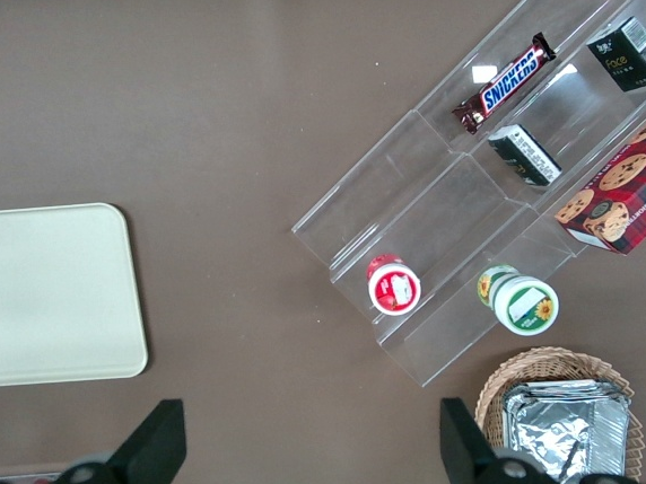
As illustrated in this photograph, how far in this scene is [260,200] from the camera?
620 mm

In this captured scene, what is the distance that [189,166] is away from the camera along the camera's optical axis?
24.40 inches

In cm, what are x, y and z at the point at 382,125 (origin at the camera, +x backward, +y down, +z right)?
(-59.3, -15.4, 7.9)

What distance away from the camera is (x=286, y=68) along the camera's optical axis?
1.935 ft

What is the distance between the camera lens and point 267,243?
63.0 centimetres

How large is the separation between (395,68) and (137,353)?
540 millimetres

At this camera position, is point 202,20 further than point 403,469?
No

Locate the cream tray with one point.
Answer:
[43, 291]

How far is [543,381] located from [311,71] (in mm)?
525

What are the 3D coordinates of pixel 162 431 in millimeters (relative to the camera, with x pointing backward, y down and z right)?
(-125, 52, -44)

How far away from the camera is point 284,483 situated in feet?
2.246

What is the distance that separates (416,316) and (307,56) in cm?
37.1

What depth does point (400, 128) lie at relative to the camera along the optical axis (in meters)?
0.587

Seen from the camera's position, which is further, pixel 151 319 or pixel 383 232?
pixel 151 319

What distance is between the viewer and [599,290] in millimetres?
607

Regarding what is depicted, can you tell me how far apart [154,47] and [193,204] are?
20.6 cm

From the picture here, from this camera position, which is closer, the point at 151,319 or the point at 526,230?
the point at 526,230

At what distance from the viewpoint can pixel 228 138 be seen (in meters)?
0.608
